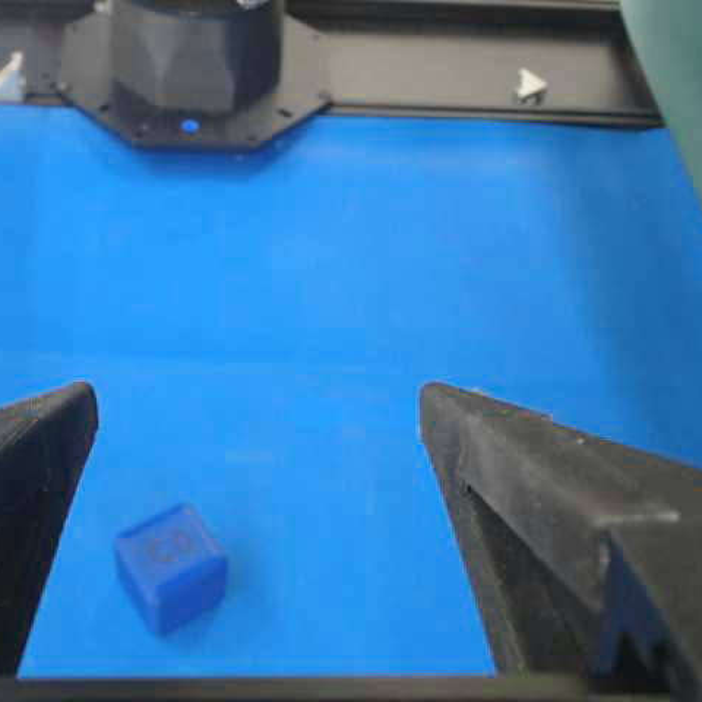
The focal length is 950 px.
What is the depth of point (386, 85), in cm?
72.9
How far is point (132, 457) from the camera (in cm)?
50.6
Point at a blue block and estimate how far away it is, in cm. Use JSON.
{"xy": [173, 563], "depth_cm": 43.3}
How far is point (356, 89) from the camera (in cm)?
72.2
